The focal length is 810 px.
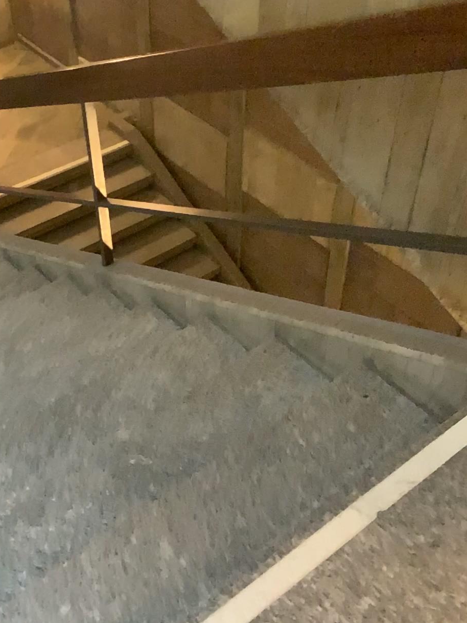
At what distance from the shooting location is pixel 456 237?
188cm

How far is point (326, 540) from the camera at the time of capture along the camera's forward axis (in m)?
1.51

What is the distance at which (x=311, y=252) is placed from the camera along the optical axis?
94.7 inches

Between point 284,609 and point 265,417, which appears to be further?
point 265,417

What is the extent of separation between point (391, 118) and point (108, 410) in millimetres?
1110

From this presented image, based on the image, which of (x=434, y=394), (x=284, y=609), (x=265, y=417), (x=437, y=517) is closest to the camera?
(x=284, y=609)

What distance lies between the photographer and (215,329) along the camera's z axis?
2.62m

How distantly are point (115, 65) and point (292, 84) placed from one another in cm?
71

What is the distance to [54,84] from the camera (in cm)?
271

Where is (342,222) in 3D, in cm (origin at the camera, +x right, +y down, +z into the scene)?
(29, -24, 219)

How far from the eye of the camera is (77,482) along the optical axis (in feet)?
6.63

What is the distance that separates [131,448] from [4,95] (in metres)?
1.53

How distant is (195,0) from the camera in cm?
229

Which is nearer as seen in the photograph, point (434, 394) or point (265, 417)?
point (434, 394)

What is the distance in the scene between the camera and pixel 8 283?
147 inches

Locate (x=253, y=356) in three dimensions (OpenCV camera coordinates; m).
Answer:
(0.06, 0.13, 2.40)

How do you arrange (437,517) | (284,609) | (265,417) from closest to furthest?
(284,609) → (437,517) → (265,417)

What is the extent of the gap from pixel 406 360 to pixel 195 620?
2.74ft

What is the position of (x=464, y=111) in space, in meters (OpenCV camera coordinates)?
(0.49, -0.43, 1.74)

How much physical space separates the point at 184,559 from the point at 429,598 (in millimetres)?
497

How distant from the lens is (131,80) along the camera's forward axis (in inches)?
92.7

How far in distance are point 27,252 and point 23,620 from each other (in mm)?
2562
